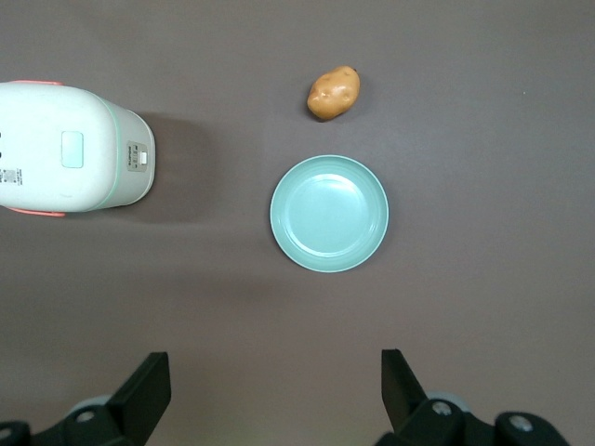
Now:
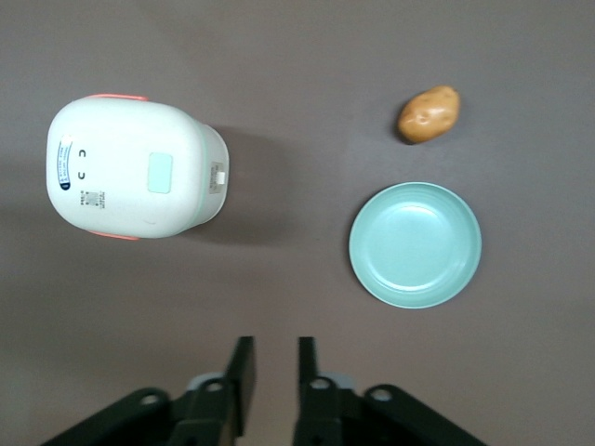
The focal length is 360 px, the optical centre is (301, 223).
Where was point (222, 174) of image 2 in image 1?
[144, 154]
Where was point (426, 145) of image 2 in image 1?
[336, 122]
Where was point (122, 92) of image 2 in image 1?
[50, 83]
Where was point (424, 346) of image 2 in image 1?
[347, 308]
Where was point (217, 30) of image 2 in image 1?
[137, 22]
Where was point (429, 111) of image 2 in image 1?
[331, 88]
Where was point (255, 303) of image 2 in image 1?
[188, 277]
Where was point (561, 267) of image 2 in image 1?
[465, 227]
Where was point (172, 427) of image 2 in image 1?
on the gripper
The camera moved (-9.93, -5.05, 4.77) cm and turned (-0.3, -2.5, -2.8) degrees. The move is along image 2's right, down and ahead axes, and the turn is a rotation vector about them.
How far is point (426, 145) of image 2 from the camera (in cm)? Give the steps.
Same point in image 1: (336, 122)
Lens distortion: small
With the camera's turn undone = (336, 122) rotated by (0.3, 2.5, 2.8) degrees = (357, 122)
Disparity in x = 357 - 426 = -69 px
Pixels from centre = 357 - 301 = 56 px
Depth = (focal length × move right - pixels from centre × move ahead) / disparity = (360 × (-9.93) - 56 × 4.77) / (-69) = (-3574.8 - 267.12) / (-69) = -3841.92 / (-69) = 55.7 cm
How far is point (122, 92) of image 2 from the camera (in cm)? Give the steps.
Same point in image 1: (50, 83)
Lens distortion: small
With the camera's turn undone = (50, 83) rotated by (0.3, 2.5, 2.8) degrees = (79, 73)
Disparity in x = 79 - 122 = -43 px
Pixels from centre = 79 - 301 = -222 px
Depth = (focal length × move right - pixels from centre × move ahead) / disparity = (360 × (-9.93) - (-222) × 4.77) / (-43) = (-3574.8 - (-1058.94)) / (-43) = -2515.86 / (-43) = 58.5 cm
